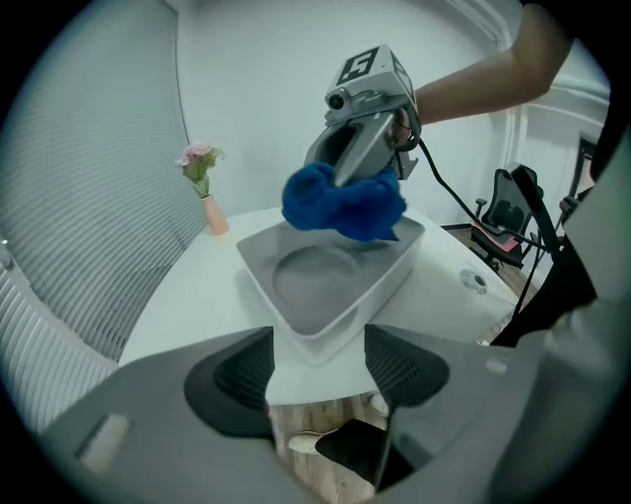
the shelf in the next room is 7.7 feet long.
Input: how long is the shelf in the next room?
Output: 7.7 feet
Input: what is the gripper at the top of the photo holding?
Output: a bunched-up blue cloth
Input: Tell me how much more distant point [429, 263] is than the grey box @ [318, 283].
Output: Around 119 millimeters, I think.
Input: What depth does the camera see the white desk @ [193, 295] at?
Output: The white desk @ [193, 295] sits about 249 millimeters away.
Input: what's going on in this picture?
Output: a hand-held gripper is holding a blue cloth above a grey bin on a white table, with a vase of pink flowers off to the left and an office chair in the background.
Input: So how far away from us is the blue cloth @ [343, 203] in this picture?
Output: 109 millimeters or so.
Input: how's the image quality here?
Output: it's bright but a bit soft, with fisheye distortion and dark corners.
